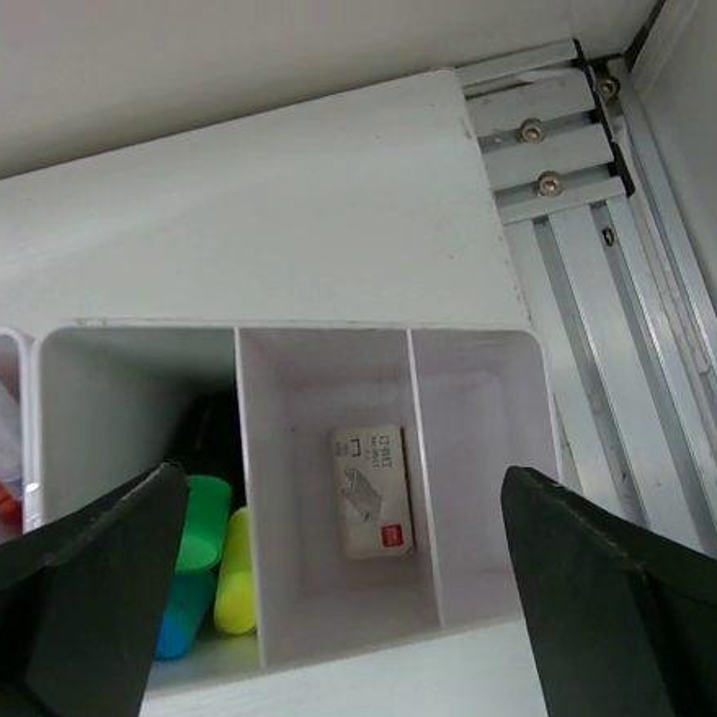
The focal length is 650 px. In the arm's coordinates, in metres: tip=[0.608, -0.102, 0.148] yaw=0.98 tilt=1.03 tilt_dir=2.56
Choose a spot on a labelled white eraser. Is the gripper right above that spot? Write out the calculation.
Labelled white eraser: pixel (366, 453)
Spot straight below the gripper: (351, 489)
Gap right in the image ≈ 0.007 m
Gap up in the image ≈ 0.015 m
Image right, in the arm's axes = (cos(yaw), sin(yaw)) = (cos(0.98), sin(0.98)) = (0.557, 0.830)
Image up, in the arm's axes = (-sin(yaw), cos(yaw)) = (-0.830, 0.557)
Move = gap right × image right + gap up × image up = 0.007 × (0.557, 0.830) + 0.015 × (-0.830, 0.557) = (-0.009, 0.014) m
Target = tip + move = (0.608, -0.102) + (-0.009, 0.014) = (0.599, -0.088) m
Distance to move = √((-0.009)² + 0.014²) = 0.017 m
Lined up (within 0.02 m)? 0.017 < 0.02, so yes
